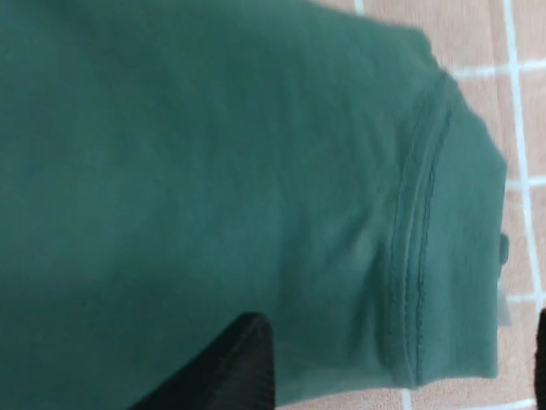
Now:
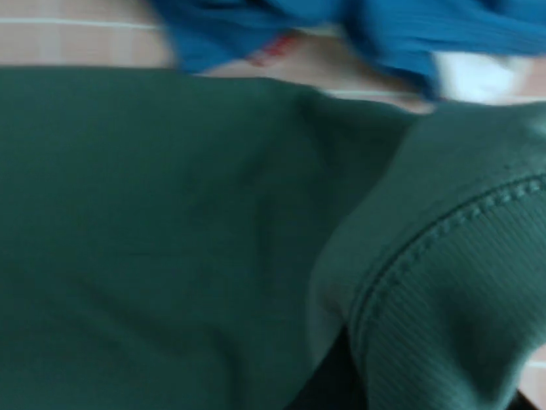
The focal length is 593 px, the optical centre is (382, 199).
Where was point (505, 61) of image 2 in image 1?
out of view
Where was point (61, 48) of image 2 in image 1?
out of view
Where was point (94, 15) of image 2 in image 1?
out of view
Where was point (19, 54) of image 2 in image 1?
out of view
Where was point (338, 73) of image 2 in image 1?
out of view
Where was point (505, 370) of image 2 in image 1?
on the gripper
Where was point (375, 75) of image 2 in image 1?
out of view
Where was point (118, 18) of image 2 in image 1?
out of view
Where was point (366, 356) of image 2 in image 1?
on the gripper
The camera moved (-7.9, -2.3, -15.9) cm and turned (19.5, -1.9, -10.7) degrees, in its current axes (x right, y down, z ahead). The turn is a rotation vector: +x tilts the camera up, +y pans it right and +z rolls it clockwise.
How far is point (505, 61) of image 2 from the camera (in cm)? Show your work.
Match in image 1: out of view, so can't triangulate
Depth by eye ≈ 34.1 cm
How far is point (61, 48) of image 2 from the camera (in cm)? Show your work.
Match in image 1: out of view, so can't triangulate
Depth by eye ≈ 39.4 cm
